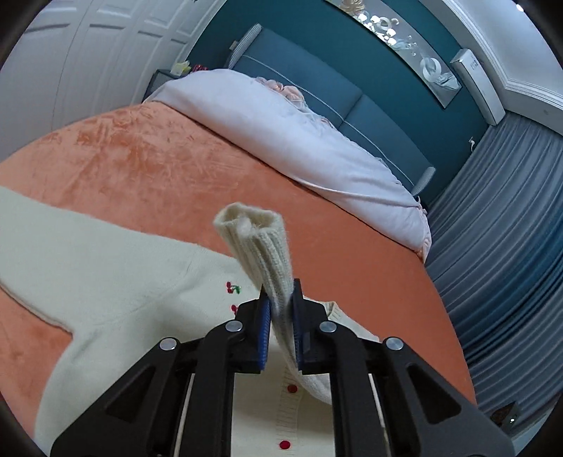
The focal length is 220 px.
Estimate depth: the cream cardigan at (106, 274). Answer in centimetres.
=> 17.8
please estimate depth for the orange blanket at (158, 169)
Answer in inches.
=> 14.7
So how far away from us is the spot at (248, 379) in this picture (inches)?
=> 8.0
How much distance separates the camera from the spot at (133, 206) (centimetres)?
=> 28.0
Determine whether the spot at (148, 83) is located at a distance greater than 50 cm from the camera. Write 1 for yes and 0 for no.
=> 1
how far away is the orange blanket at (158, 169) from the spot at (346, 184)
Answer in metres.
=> 0.693
